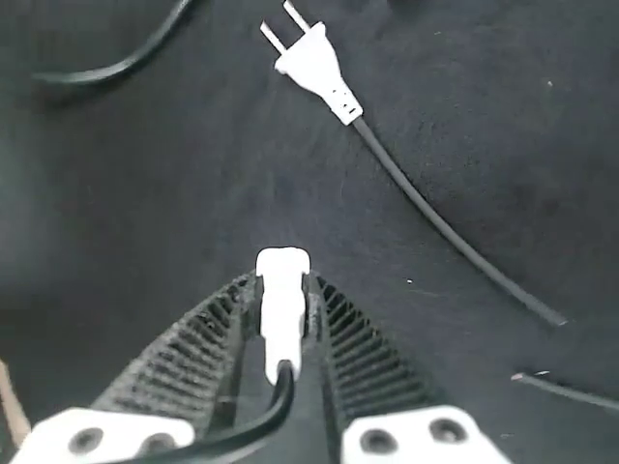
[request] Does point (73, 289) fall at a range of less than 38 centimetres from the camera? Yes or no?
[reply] yes
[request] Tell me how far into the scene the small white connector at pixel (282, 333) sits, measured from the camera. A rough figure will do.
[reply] roughly 12 centimetres
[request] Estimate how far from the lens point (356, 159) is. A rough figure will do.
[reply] roughly 20 centimetres
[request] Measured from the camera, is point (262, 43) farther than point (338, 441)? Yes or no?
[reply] yes
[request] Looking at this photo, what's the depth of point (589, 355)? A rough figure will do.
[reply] roughly 22 centimetres
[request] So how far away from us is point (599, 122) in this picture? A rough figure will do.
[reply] roughly 19 centimetres
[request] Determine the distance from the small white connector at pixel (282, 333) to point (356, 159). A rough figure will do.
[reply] roughly 11 centimetres
